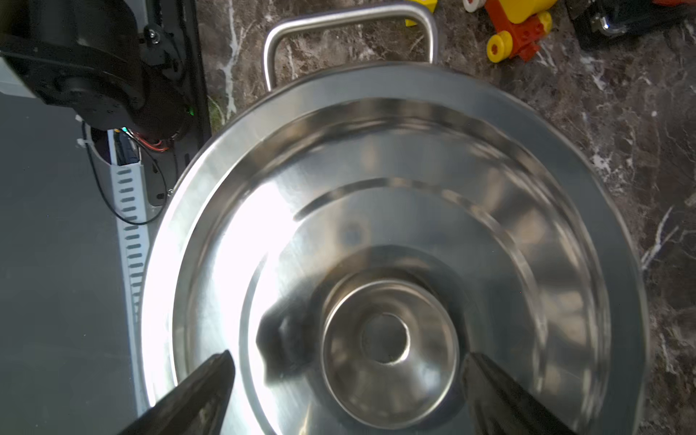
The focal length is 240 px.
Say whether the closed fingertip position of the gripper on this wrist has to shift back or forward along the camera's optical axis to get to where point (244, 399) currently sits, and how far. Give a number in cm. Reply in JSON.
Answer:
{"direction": "forward", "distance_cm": 3.3}

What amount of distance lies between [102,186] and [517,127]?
1.410 ft

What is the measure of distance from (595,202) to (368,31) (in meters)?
0.288

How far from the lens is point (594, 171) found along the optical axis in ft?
0.405

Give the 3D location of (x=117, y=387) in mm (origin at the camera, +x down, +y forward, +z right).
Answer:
(188, 299, -279)

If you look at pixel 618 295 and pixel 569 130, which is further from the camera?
pixel 569 130

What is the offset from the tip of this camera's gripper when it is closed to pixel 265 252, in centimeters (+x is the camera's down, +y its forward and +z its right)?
(-3.6, 3.7, -4.4)

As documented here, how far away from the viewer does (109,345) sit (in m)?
0.300

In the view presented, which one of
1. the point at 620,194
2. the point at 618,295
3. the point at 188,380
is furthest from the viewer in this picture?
the point at 620,194

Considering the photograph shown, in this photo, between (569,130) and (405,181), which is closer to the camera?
(405,181)

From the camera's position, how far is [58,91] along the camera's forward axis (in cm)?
18.0

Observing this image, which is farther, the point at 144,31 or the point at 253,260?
the point at 144,31

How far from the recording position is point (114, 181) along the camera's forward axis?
0.304 m

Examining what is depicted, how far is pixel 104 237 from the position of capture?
0.303m

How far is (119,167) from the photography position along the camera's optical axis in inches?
11.95

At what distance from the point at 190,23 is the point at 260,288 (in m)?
0.348

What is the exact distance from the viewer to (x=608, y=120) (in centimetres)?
28.9

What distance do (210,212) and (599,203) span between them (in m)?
0.201

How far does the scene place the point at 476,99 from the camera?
0.126 metres

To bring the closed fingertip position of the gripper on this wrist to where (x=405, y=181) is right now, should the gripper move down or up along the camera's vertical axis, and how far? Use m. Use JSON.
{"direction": "up", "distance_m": 0.072}

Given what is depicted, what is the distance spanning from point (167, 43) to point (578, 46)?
0.497 m

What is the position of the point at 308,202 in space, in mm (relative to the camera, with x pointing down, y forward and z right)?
(-11, 133, -20)

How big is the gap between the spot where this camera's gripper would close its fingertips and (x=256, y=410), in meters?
0.071

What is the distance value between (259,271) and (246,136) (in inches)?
2.64

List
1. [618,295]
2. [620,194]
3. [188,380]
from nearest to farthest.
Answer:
[188,380] → [618,295] → [620,194]

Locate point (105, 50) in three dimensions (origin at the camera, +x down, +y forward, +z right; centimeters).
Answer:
(-12.2, 18.4, -18.1)

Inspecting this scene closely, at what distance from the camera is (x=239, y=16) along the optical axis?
0.303 meters
